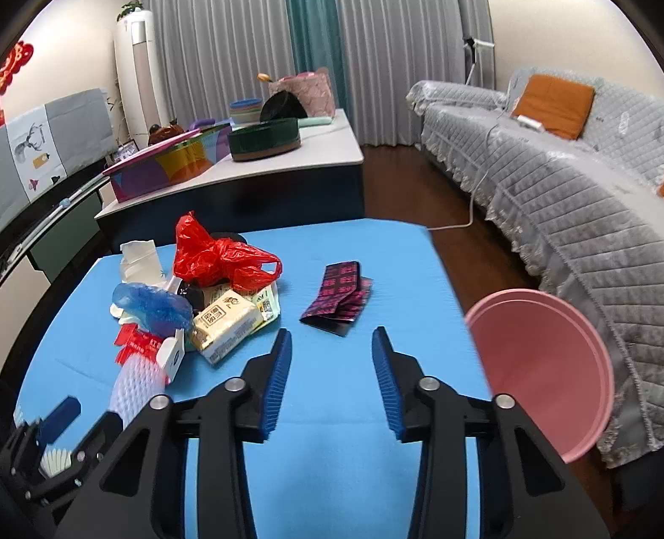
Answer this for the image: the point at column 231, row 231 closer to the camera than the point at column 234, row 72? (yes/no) yes
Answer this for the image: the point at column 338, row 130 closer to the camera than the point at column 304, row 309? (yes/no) no
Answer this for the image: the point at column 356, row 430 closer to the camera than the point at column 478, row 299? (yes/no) yes
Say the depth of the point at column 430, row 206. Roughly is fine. In this image, the depth of the point at column 430, row 206 is roughly 111 centimeters.
